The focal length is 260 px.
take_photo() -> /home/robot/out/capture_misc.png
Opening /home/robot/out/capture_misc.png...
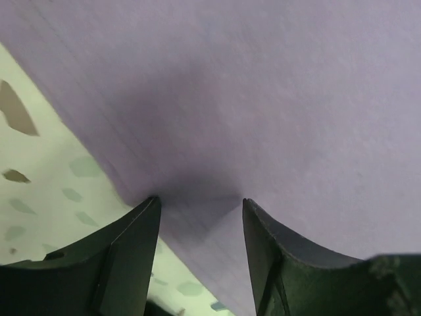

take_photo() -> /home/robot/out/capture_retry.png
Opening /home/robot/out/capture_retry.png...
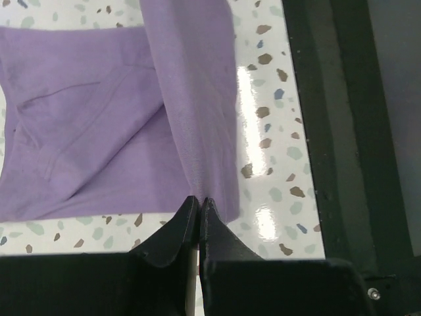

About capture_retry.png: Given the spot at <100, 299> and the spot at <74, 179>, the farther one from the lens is the spot at <74, 179>.
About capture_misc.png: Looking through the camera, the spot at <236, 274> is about 18.6 cm away.
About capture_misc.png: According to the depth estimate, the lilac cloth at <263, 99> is 13.6 cm from the camera.
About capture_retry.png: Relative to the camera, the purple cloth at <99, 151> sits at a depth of 31.3 cm.
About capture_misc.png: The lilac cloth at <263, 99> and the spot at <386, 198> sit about 11.7 cm from each other.
